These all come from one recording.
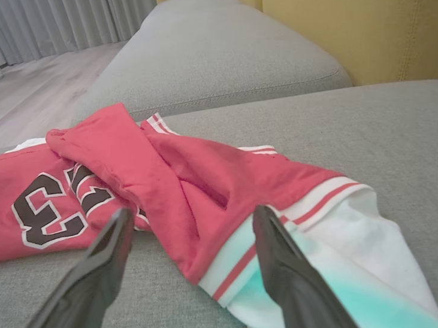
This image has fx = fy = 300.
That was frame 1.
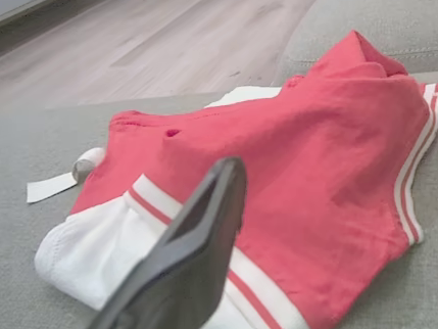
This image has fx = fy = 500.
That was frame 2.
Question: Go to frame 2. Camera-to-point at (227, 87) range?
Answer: 147.7 centimetres

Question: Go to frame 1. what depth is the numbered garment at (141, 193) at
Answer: 17.9 centimetres

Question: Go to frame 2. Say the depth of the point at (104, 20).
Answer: 259.7 centimetres

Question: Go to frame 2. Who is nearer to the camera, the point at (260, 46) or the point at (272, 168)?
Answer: the point at (272, 168)

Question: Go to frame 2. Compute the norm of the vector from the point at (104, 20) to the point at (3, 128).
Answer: 216.9 centimetres

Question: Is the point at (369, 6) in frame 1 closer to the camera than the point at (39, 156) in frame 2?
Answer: no

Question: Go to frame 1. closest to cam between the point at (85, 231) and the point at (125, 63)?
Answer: the point at (85, 231)

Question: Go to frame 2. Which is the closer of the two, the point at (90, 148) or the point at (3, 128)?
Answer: the point at (90, 148)

